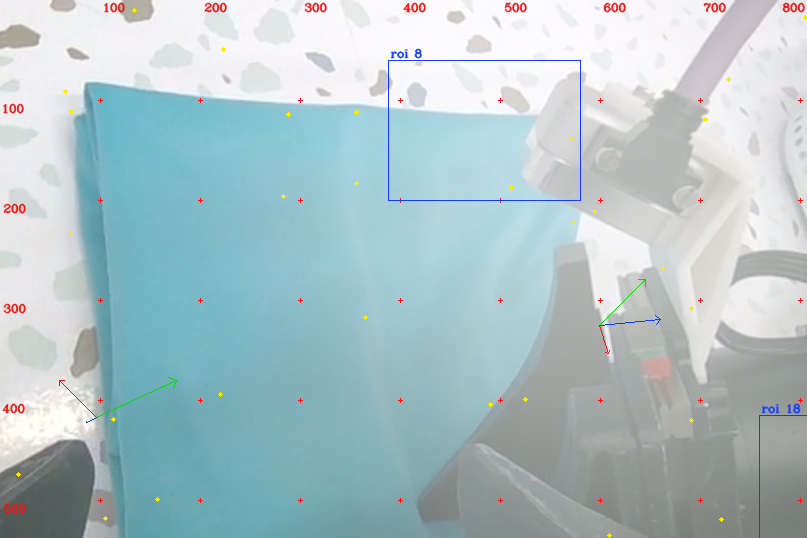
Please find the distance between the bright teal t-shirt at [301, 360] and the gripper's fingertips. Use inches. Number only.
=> 6
